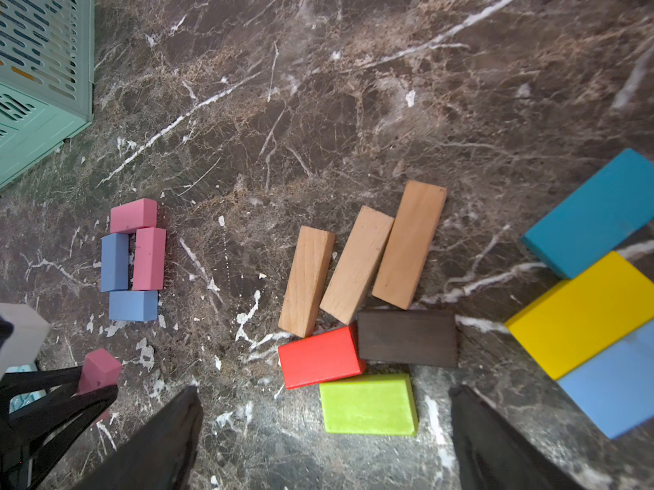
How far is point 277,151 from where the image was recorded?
9.57 inches

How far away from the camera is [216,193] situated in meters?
0.27

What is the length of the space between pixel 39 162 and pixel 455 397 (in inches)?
25.51

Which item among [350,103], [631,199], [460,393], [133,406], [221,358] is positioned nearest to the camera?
[460,393]

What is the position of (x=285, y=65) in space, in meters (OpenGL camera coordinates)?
(-0.038, 0.152, -0.249)

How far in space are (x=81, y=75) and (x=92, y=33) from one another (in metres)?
0.08

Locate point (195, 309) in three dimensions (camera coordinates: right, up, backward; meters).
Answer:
(-0.128, -0.059, -0.266)

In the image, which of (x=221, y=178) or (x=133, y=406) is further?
(x=133, y=406)

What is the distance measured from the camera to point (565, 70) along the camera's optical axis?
16.2cm

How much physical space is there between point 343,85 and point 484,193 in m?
0.13

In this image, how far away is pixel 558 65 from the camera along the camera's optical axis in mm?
164

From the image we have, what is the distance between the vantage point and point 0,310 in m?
0.16

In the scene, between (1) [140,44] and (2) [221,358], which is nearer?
(2) [221,358]

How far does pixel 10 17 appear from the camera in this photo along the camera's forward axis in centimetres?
32.7

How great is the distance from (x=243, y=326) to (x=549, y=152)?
247mm

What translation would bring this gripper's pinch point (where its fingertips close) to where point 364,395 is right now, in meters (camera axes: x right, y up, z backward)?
(0.025, -0.040, -0.084)

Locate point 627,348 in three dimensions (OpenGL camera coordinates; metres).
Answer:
(0.141, -0.045, -0.130)

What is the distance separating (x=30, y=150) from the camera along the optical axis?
0.42 meters

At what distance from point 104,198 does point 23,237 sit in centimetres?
22.7

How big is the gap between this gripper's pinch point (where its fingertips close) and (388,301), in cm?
9.3

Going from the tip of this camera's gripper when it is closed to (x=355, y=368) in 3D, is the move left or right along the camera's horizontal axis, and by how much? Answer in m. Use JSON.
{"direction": "right", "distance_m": 0.019}

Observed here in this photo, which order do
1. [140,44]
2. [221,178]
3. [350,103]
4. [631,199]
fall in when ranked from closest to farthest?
[631,199] → [350,103] → [221,178] → [140,44]

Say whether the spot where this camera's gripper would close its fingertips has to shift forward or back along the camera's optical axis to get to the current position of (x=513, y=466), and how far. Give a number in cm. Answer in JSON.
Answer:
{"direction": "back", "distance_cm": 3.0}

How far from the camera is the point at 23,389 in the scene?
208 millimetres

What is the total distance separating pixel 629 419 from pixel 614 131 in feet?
0.44

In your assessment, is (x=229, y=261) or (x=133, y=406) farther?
(x=133, y=406)

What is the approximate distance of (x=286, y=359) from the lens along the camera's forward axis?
204 mm
